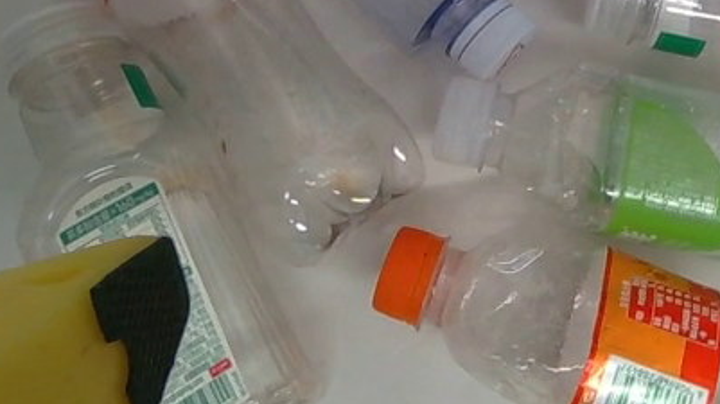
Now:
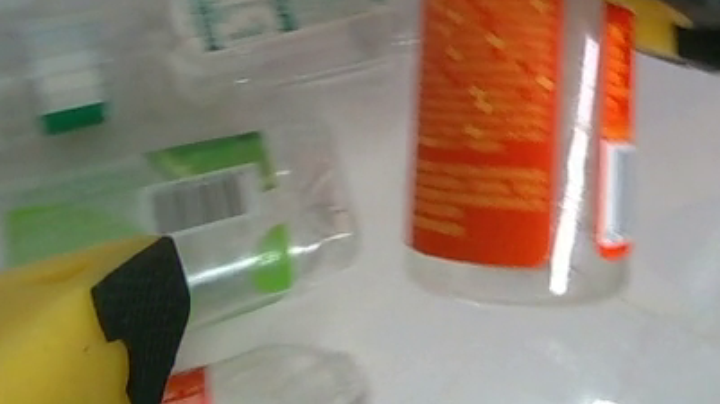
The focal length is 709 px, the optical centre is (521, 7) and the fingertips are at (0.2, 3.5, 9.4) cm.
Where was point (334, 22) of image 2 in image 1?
out of view
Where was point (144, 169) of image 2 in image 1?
out of view
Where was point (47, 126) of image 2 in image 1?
[661, 42]
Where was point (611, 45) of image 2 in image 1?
out of view
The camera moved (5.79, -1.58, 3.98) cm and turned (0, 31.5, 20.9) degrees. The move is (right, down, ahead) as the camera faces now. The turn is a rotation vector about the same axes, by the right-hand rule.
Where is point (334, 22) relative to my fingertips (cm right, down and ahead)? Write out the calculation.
Same point in image 1: out of view, so can't triangulate
Depth ≈ 25.7 cm
Right of the camera = (x - centre x) · depth / focal length = (334 - 521) · 25.7 / 709 = -6.8 cm
Down from the camera = (y - centre y) · depth / focal length = (22 - 7) · 25.7 / 709 = 0.5 cm
From the fingertips = (right, down, depth) - fingertips = (-6.8, 0.5, 25.7) - (0.2, 3.5, 9.4) = (-7.0, -3.0, 16.3) cm
Between the fingers? no
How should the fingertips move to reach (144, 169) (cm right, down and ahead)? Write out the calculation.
Same point in image 1: out of view, so can't triangulate
Depth ≈ 21.2 cm
Right of the camera = (x - centre x) · depth / focal length = (144 - 521) · 21.2 / 709 = -11.3 cm
Down from the camera = (y - centre y) · depth / focal length = (169 - 7) · 21.2 / 709 = 4.8 cm
From the fingertips = (right, down, depth) - fingertips = (-11.3, 4.8, 21.2) - (0.2, 3.5, 9.4) = (-11.5, 1.3, 11.8) cm
Between the fingers? no
